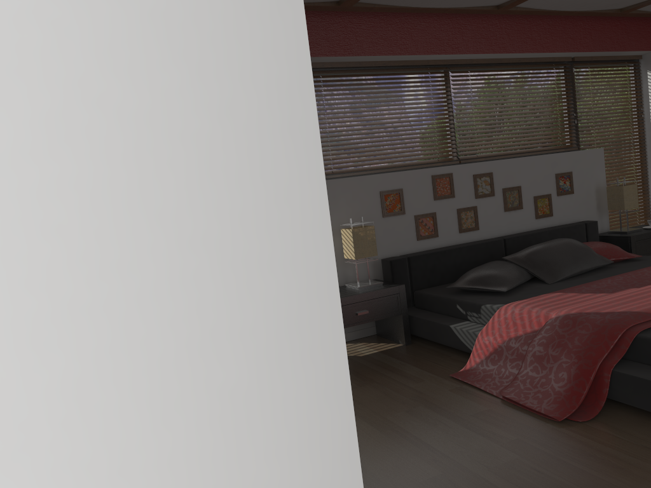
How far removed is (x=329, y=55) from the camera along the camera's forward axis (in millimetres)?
4168

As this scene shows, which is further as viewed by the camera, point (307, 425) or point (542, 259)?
point (542, 259)

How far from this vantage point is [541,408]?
255 centimetres

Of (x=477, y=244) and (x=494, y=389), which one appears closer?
(x=494, y=389)

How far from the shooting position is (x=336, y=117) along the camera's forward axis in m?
4.40

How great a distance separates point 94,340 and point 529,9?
494cm

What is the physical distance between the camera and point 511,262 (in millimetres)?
4083

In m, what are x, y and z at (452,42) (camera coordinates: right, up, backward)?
(1.04, 1.65, -4.62)

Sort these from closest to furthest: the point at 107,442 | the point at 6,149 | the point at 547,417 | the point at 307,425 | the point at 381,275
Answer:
the point at 6,149, the point at 107,442, the point at 307,425, the point at 547,417, the point at 381,275

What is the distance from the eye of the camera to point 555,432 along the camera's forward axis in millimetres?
2378

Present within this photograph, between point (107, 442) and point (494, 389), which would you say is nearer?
point (107, 442)

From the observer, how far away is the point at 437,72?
4794 millimetres

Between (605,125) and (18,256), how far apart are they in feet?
20.2

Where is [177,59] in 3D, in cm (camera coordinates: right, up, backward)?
(-11, 13, -41)

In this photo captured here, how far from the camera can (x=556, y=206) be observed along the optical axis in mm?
5025

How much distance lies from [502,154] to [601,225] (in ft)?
3.88

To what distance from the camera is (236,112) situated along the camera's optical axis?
429 mm

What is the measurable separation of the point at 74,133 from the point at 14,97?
41mm

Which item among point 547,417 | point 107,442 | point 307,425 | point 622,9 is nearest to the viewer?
point 107,442

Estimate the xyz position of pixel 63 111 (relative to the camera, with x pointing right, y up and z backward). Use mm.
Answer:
(-177, 89, -381)

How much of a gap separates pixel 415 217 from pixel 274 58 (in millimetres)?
4025

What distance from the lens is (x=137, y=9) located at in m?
0.40

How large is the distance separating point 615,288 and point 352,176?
2.06 metres
